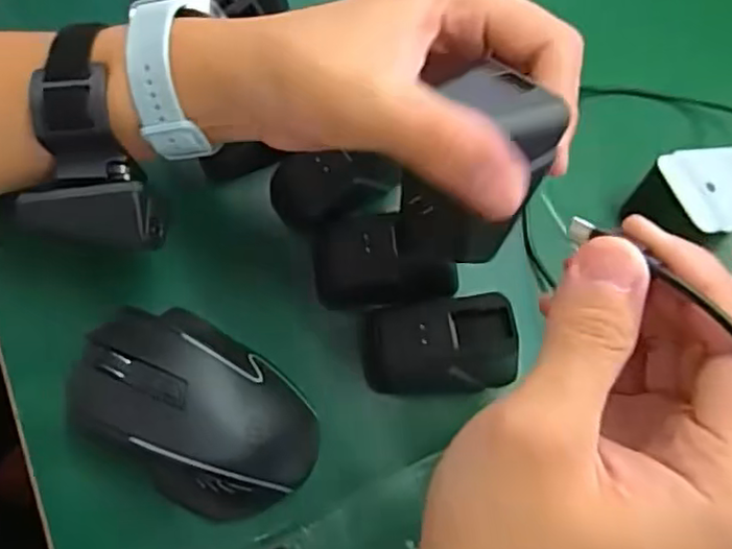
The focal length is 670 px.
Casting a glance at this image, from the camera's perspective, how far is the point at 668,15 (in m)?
0.827

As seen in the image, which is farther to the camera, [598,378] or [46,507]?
[46,507]

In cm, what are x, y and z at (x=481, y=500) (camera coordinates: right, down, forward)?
(2.9, 6.2, 19.7)

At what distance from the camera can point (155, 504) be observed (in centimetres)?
30.7

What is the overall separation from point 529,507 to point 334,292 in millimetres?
167

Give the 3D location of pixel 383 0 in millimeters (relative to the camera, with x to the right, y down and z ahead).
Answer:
(5, -101, 246)

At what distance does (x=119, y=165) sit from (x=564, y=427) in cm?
20.6

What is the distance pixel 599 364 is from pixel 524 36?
11.6 centimetres

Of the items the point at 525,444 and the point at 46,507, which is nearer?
the point at 525,444

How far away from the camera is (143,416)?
284 mm

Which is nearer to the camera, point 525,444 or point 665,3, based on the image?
point 525,444

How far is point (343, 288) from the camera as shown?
13.36 inches

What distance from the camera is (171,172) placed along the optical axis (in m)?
0.360

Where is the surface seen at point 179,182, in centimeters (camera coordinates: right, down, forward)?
(-10.6, -5.2, 36.2)

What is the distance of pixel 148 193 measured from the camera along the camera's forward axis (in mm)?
287

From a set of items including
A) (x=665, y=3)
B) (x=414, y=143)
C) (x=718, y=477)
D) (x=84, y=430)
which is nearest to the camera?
(x=718, y=477)

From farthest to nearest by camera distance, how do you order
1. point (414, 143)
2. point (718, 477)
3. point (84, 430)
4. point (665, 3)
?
point (665, 3), point (84, 430), point (414, 143), point (718, 477)

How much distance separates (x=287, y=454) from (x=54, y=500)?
0.114m

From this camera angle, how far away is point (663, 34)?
0.835m

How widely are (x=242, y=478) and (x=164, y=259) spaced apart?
0.131 metres

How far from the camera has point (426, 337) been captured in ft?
1.063

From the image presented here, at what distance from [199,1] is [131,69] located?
0.043 m

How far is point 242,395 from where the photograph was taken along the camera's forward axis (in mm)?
295
